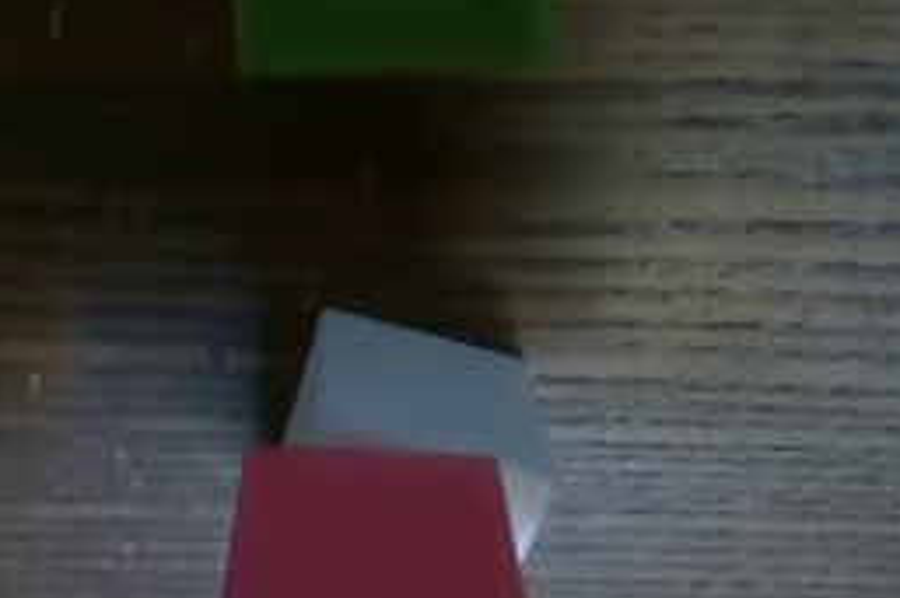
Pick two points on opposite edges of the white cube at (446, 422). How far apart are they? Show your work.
Actual span ≈ 2.9 cm
Endpoints: (310, 356), (553, 474)
Span in the image = √((553 − 310)² + (474 − 356)²) = 270 px
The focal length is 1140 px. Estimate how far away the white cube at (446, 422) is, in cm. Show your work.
Distance = focal length × actual span ÷ span in the image = 1140 × 2.9 ÷ 270 = 12.2 cm
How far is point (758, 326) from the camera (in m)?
0.136
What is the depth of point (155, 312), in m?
0.134
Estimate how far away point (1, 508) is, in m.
0.149
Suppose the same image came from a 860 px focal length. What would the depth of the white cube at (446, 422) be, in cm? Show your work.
Distance = focal length × actual span ÷ span in the image = 860 × 2.9 ÷ 270 = 9.2 cm
